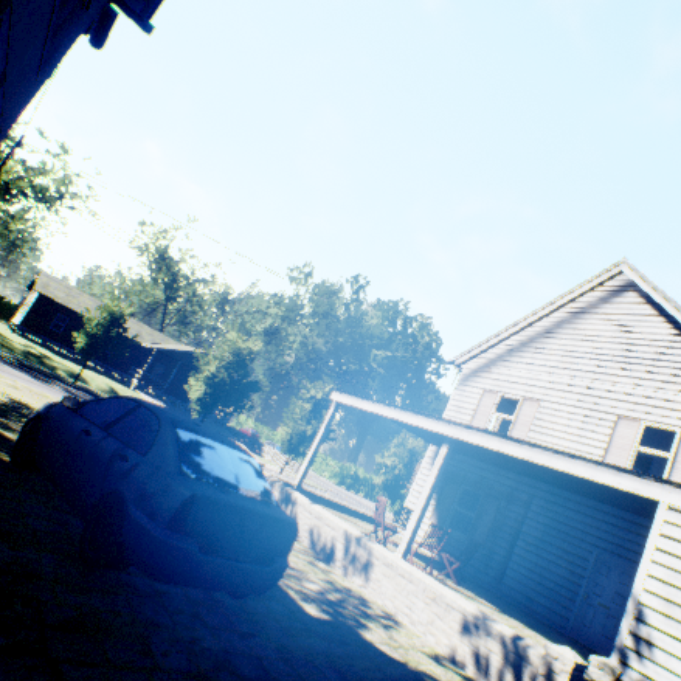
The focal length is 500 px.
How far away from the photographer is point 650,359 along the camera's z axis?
13.9m

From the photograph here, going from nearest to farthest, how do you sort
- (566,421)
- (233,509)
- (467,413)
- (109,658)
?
(109,658)
(233,509)
(566,421)
(467,413)

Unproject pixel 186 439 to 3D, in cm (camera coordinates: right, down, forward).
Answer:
(-171, 114, 574)

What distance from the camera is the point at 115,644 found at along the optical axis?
3905 millimetres

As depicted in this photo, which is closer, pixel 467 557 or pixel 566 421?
pixel 467 557

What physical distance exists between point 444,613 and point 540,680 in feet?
5.96

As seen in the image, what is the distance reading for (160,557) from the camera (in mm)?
4664

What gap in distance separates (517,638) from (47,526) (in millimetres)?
6276

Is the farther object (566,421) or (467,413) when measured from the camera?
(467,413)

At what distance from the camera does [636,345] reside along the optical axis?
14453mm

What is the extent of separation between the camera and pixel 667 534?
24.0 feet

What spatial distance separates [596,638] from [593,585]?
1214 mm

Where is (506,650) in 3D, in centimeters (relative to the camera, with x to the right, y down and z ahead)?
(241, 448, 681)

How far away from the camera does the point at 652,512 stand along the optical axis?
1093cm

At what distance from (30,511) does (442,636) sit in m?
6.10

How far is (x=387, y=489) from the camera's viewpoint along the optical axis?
35.1m

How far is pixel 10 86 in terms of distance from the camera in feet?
19.7

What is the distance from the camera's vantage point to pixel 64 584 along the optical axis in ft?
14.8

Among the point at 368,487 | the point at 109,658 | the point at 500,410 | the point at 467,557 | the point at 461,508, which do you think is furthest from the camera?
the point at 368,487

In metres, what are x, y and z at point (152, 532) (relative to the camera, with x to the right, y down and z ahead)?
(-1.72, 1.80, 4.72)

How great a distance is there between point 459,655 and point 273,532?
4.11 metres

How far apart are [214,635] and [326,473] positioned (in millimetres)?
64164

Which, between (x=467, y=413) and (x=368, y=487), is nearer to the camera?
(x=467, y=413)
